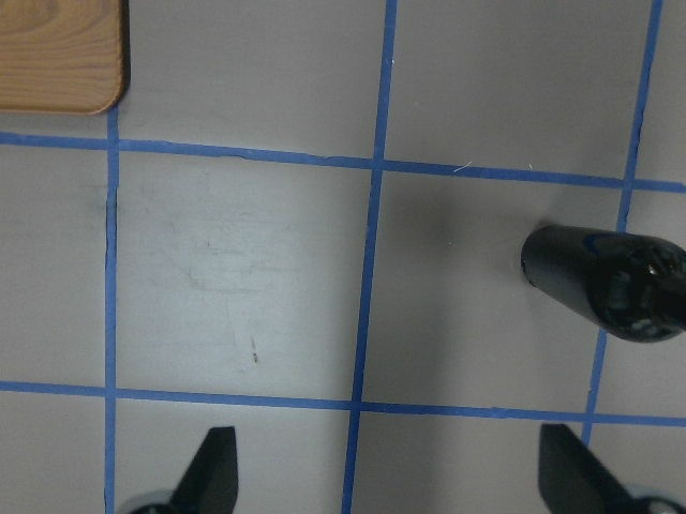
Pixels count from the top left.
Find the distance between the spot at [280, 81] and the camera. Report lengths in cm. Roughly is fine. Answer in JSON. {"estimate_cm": 45}
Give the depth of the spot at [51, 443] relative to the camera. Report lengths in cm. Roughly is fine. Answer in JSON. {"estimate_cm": 49}
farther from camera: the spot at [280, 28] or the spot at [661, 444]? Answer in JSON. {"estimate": "spot at [661, 444]"}
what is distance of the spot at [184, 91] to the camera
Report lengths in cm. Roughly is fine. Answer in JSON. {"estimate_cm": 44}
